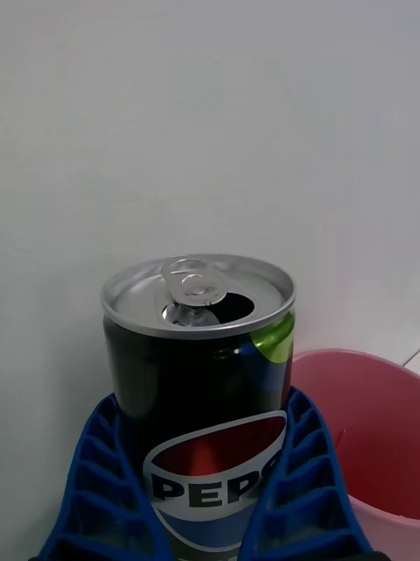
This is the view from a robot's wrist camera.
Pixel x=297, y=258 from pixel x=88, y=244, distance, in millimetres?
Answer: 165 millimetres.
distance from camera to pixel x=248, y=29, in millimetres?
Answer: 158 millimetres.
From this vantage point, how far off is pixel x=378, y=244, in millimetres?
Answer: 356 millimetres.
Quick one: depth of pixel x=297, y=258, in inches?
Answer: 10.4 inches.
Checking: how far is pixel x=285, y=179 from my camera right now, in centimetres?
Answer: 21.8 centimetres.
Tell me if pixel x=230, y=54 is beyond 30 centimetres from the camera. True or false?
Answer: False.
